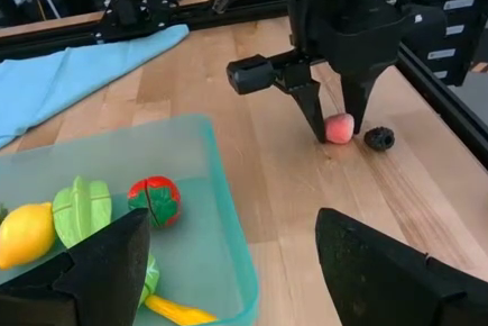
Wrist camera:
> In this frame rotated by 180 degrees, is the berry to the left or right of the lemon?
left
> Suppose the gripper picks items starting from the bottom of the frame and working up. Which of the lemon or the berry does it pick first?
the lemon
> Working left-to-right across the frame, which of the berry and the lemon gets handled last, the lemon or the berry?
the berry
